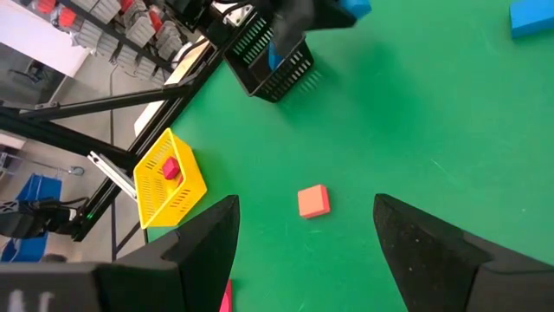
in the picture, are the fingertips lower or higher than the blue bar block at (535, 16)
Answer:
lower
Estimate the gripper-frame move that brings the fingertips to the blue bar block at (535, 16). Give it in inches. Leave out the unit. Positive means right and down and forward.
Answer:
8.1, -3.3, 6.5
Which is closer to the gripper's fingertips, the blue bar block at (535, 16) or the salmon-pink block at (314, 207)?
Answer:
salmon-pink block
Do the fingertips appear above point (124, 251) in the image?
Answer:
yes
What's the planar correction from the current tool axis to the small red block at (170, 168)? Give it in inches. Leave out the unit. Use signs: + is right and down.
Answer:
-8.0, 5.4
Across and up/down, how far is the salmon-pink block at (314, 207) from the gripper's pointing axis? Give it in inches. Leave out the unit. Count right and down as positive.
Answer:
1.1, 3.9
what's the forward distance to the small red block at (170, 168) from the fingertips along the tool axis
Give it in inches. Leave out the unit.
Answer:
14.2
